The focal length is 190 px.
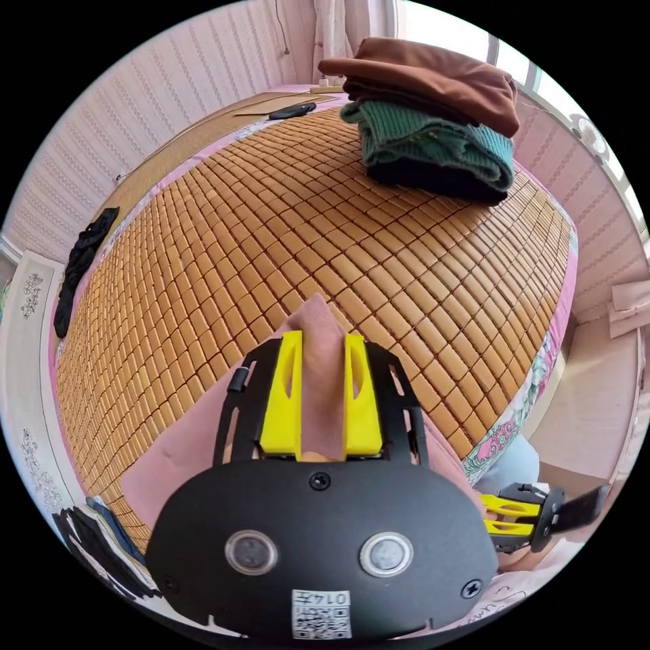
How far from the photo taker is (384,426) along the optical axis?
66 millimetres

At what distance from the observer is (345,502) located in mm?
40

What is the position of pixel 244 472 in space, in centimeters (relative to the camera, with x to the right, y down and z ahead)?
(-2.5, 4.3, 4.5)

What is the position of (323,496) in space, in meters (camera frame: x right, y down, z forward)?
(-0.001, 0.046, 0.041)

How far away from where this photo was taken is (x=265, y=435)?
0.062 metres

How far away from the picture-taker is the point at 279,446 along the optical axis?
59mm

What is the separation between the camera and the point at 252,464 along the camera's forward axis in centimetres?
4.8

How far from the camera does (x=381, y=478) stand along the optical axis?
0.045 m

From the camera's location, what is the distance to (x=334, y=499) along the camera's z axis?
0.133 ft

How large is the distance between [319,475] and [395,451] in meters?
0.028

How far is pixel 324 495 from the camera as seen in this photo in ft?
0.136

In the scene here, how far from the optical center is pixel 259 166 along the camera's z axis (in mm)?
236

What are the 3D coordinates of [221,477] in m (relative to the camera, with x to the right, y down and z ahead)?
(-0.032, 0.045, 0.043)
